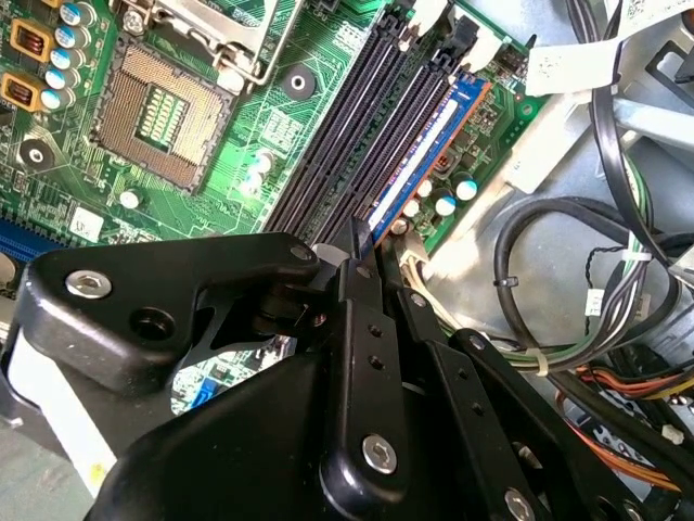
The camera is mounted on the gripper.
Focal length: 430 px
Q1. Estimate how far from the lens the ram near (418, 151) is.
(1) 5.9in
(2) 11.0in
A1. 1

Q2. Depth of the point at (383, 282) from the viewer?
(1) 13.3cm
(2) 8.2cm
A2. 1

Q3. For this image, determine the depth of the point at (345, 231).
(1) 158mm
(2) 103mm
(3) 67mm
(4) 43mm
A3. 1

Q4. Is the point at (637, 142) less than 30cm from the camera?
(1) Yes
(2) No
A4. 1

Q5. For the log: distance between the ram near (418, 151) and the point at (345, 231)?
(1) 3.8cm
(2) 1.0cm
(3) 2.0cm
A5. 1

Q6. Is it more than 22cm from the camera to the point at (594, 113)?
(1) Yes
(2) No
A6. 2

